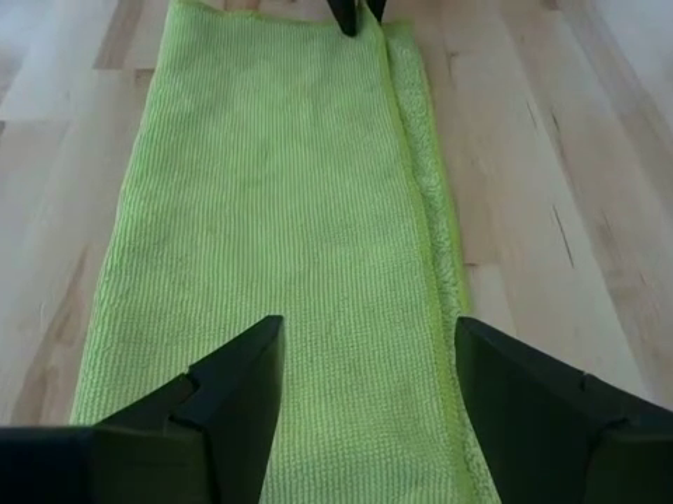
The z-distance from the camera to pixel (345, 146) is 23.9cm.
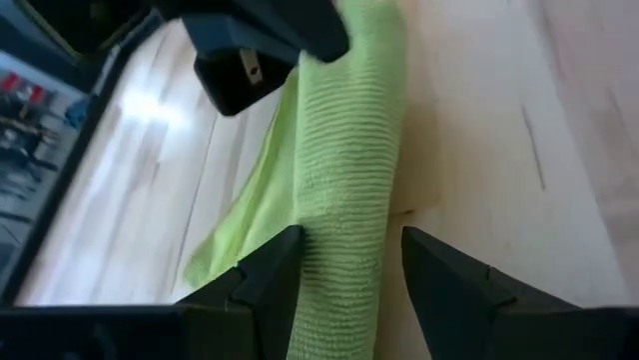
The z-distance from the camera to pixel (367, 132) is 11.3cm.
